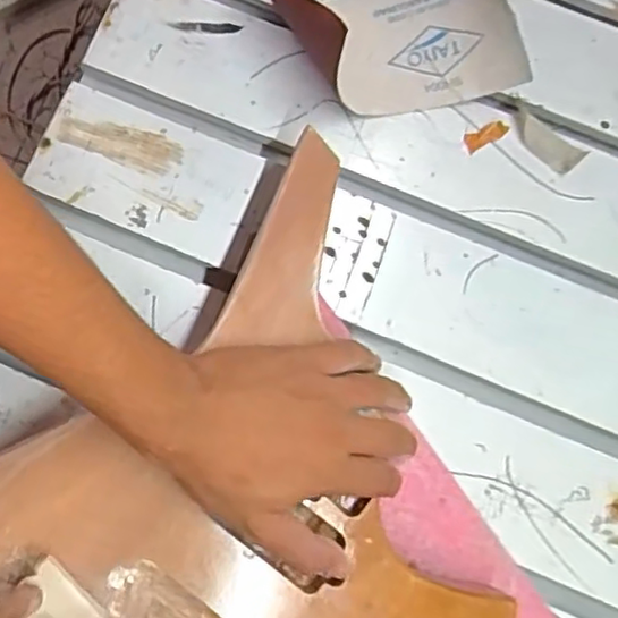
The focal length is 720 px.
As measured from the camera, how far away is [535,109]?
1.854 feet

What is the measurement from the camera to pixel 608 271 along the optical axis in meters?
0.555

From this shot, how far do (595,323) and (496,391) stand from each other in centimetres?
8.6

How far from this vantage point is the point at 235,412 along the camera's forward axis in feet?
1.308

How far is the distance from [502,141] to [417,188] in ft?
0.241

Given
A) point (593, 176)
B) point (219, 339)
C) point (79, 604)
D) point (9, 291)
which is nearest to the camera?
point (9, 291)

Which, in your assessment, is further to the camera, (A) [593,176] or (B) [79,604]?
(A) [593,176]

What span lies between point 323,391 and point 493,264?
0.184 m

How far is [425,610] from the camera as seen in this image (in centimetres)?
43.8

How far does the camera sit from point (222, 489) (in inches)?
15.69

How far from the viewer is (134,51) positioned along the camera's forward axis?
0.512 meters

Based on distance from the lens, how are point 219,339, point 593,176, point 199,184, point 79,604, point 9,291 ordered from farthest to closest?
point 593,176, point 199,184, point 219,339, point 79,604, point 9,291

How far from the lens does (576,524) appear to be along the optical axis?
1.718ft

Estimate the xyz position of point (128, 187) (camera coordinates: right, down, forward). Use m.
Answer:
(-0.129, -0.086, 0.496)

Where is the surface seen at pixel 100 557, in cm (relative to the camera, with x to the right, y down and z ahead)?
(-12.0, 14.1, 41.4)

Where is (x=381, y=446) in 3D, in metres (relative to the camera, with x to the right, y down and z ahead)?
(0.038, 0.076, 0.438)

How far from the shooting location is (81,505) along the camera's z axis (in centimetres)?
41.2

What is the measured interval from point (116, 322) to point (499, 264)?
0.302 meters

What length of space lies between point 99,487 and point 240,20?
1.149ft

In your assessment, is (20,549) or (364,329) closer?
(20,549)

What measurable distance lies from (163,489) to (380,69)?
1.109ft

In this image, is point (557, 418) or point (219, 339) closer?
point (219, 339)

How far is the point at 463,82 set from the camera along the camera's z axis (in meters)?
0.546
